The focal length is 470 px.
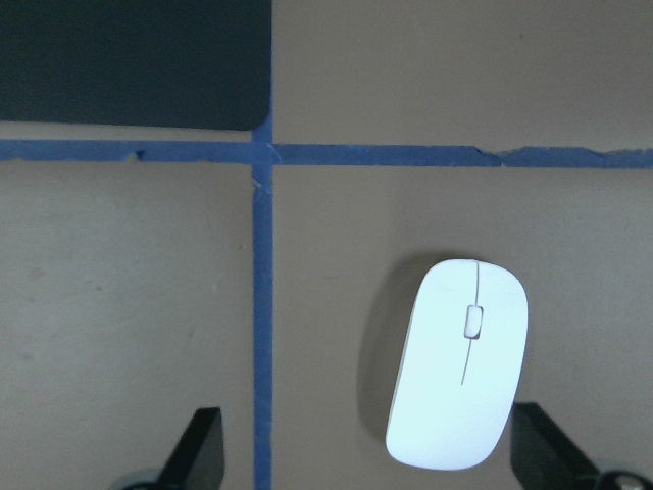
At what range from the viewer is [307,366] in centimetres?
24.5

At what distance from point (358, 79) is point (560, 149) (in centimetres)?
10.3

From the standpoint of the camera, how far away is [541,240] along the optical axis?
235mm

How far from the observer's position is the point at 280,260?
23.4 centimetres

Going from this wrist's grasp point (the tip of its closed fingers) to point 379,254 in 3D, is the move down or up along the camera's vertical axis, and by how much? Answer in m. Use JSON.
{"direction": "up", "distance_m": 0.054}

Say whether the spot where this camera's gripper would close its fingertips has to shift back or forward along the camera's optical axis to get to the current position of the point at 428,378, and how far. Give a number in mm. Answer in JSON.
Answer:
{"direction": "forward", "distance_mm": 63}

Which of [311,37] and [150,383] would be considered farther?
[150,383]

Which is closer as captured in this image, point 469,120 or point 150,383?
point 469,120

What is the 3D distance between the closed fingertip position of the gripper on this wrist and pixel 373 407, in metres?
0.097

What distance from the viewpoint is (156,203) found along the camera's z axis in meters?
0.226

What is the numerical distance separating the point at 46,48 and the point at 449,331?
223 mm

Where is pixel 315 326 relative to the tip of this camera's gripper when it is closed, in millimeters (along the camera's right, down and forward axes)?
(-19, -17, 81)

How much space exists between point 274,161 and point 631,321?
201 millimetres

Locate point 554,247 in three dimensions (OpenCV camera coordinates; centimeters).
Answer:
(11.1, 0.3, 23.6)

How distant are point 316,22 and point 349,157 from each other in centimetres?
6.2

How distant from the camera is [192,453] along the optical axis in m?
0.119

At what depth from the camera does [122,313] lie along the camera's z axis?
0.236 metres

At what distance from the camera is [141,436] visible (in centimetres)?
25.0

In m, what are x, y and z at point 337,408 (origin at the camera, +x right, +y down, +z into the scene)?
(0.002, 0.089, 0.251)

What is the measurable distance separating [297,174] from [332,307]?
0.069 metres

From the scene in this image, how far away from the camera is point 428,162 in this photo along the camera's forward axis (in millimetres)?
226

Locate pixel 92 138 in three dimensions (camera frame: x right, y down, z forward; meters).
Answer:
(-0.112, -0.048, 0.219)

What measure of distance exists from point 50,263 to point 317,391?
148mm

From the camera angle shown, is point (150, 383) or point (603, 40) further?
point (150, 383)

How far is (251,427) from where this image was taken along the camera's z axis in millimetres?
251
